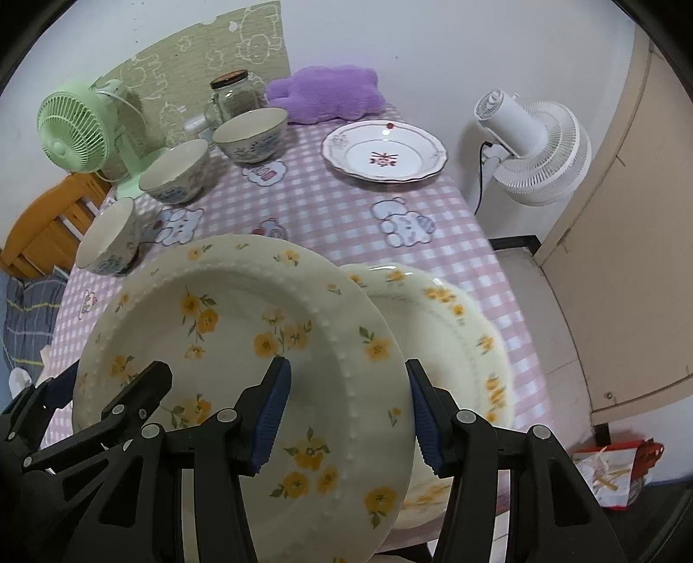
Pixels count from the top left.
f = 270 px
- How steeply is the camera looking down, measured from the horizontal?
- roughly 59°
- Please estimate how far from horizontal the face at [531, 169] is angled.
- roughly 63°
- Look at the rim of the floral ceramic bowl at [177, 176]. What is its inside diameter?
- roughly 11.4 centimeters
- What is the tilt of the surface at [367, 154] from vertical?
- roughly 86°
